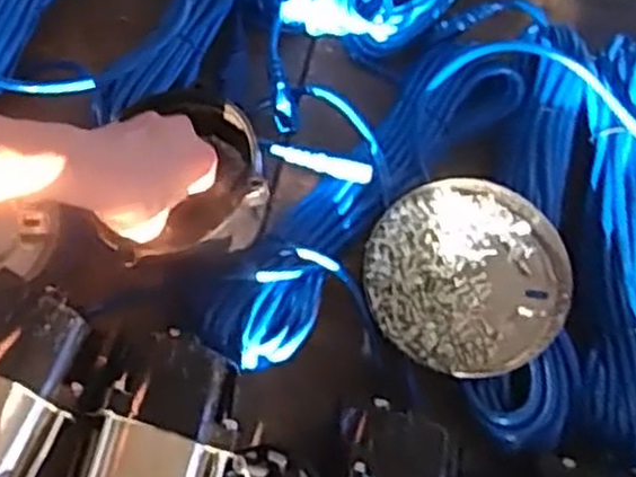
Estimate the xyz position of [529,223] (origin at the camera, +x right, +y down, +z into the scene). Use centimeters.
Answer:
(14.8, -1.3, 63.0)

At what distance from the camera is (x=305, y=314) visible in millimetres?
582

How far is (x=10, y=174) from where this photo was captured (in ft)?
1.31

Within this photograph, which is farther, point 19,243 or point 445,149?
point 445,149

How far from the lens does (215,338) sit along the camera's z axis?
0.57 meters

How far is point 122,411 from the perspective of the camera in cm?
49.5

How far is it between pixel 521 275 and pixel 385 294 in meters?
0.10

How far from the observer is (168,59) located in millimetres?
625

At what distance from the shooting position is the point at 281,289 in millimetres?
585

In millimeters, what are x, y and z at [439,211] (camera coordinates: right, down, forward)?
(86, -22, 628)

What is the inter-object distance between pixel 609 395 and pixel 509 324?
0.269ft

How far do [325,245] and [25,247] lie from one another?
225 millimetres

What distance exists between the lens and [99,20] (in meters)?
0.69

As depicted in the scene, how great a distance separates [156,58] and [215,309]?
20.3cm

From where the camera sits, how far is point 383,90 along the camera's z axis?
2.402 ft

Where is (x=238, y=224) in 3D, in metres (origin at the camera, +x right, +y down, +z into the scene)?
(-0.054, -0.009, 0.543)

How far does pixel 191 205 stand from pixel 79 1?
234 millimetres

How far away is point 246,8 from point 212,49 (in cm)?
5.3

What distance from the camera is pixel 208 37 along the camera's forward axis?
2.136 feet
